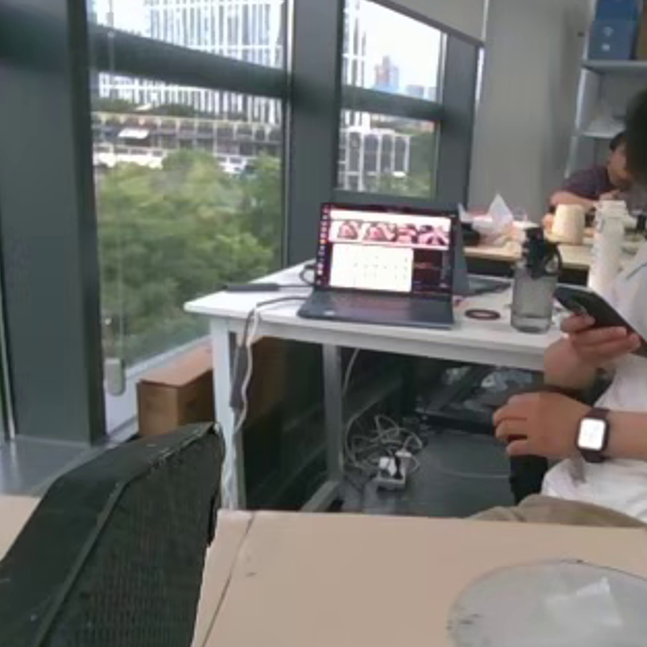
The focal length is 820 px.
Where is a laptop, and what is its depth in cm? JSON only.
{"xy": [383, 267], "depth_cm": 157.6}
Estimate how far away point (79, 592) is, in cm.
6.4
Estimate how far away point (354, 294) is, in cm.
156.4
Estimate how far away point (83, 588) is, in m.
0.065
